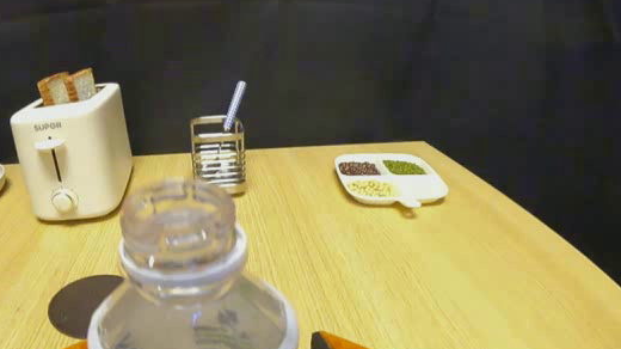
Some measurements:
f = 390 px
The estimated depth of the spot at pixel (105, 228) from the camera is 42.1 cm.
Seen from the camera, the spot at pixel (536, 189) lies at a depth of 90.9 cm.
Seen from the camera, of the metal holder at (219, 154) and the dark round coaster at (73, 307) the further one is the metal holder.
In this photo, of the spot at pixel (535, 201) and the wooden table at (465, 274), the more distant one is the spot at pixel (535, 201).
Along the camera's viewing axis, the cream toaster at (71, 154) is 38.7 cm out.
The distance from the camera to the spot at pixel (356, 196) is 51.1 cm.
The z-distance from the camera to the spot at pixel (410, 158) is 63.6 cm.
